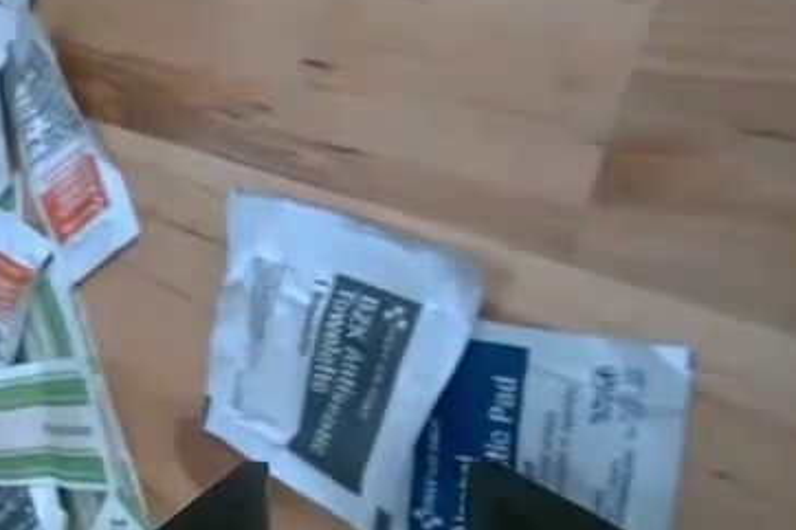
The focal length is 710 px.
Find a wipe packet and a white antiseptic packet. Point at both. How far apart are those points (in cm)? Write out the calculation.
Wipe packet: at (348, 302), depth ~ 13.2 cm
White antiseptic packet: at (69, 166), depth ~ 17.9 cm
Offset in the image plane ~ 7.8 cm
Depth offset = 17.9 - 13.2 = 4.7 cm
Total distance = sqrt(offset in the image plane**2 + depth offset**2) = sqrt(7.8**2 + 4.7**2) = 9.1 cm
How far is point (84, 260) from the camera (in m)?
0.180
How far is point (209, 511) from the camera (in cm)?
8.5
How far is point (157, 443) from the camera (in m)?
0.170
